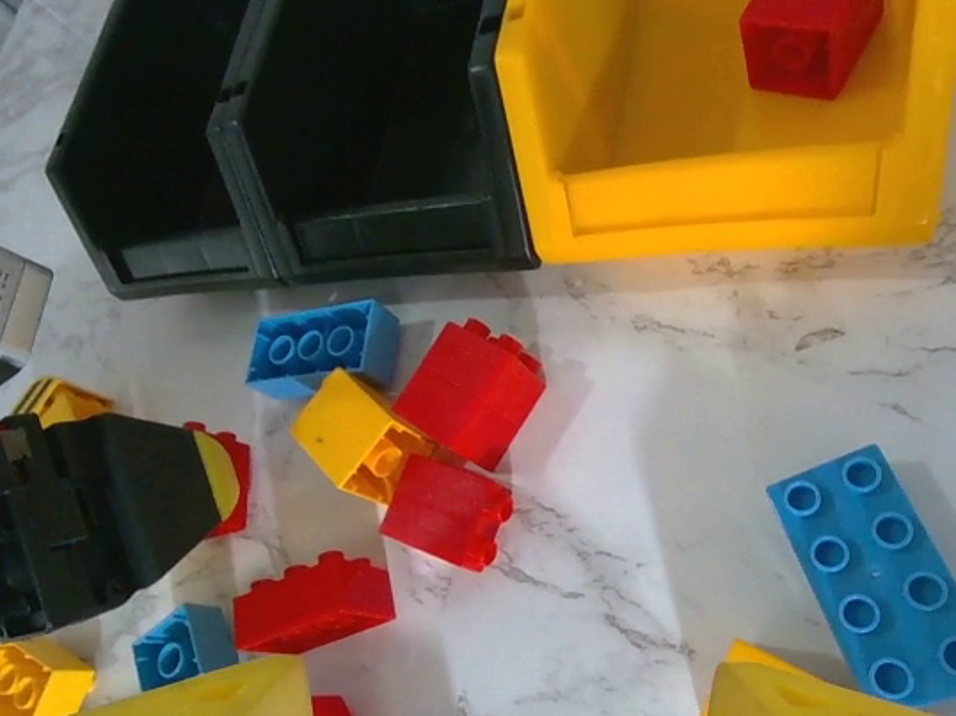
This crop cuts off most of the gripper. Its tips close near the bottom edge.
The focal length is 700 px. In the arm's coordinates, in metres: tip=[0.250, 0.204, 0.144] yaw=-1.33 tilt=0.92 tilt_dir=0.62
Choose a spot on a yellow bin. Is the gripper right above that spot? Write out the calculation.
Yellow bin: pixel (720, 189)
Spot straight below the gripper: (712, 709)
Offset right in the image ≈ 0.028 m
Offset up in the image ≈ 0.143 m
Image right, in the arm's axes = (cos(yaw), sin(yaw)) = (cos(-1.33), sin(-1.33)) = (0.238, -0.971)
Image up, in the arm's axes = (-sin(yaw), cos(yaw)) = (0.971, 0.238)
Move = offset right × image right + offset up × image up = 0.028 × (0.238, -0.971) + 0.143 × (0.971, 0.238) = (0.146, 0.007) m
Target = tip + move = (0.250, 0.204) + (0.146, 0.007) = (0.396, 0.211) m
Distance to move = √(0.146² + 0.007²) = 0.146 m
Lined up (within 0.02 m)? 0.146 ≥ 0.02, so no
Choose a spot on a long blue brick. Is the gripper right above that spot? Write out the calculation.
Long blue brick: pixel (884, 571)
Spot straight below the gripper: (712, 709)
Offset right in the image ≈ 0.051 m
Offset up in the image ≈ 0.032 m
Image right, in the arm's axes = (cos(yaw), sin(yaw)) = (cos(-1.33), sin(-1.33)) = (0.238, -0.971)
Image up, in the arm's axes = (-sin(yaw), cos(yaw)) = (0.971, 0.238)
Move = offset right × image right + offset up × image up = 0.051 × (0.238, -0.971) + 0.032 × (0.971, 0.238) = (0.043, -0.042) m
Target = tip + move = (0.250, 0.204) + (0.043, -0.042) = (0.293, 0.162) m
Distance to move = √(0.043² + (-0.042)²) = 0.060 m
Lined up (within 0.02 m)? 0.060 ≥ 0.02, so no
